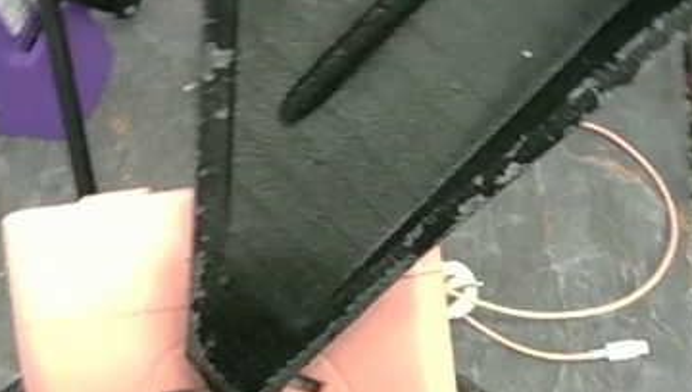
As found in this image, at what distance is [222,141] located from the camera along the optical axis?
99 mm

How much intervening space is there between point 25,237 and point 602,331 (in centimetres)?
39.9

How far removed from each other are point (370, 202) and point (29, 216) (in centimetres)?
4.6

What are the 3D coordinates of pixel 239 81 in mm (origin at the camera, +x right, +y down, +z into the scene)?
(-13, -13, 100)

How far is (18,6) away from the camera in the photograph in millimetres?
530

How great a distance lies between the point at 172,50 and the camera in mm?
617

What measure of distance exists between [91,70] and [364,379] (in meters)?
0.522

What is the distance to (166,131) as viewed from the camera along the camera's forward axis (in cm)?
57.2

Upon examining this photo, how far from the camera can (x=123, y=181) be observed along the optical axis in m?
0.548

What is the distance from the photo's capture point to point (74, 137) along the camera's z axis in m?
0.486

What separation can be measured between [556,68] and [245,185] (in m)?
0.039

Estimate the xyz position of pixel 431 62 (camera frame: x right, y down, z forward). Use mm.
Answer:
(10, -15, 102)

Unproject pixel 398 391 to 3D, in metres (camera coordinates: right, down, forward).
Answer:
(0.007, 0.027, 0.112)

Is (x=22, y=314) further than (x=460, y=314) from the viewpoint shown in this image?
No

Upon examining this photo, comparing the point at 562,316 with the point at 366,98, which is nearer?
the point at 366,98

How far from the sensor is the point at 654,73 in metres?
0.565

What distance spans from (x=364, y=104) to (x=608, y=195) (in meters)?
0.436

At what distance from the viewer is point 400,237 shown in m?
0.102

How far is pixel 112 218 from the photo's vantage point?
110 mm

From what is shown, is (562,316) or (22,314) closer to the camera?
(22,314)

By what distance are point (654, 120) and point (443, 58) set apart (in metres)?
0.475
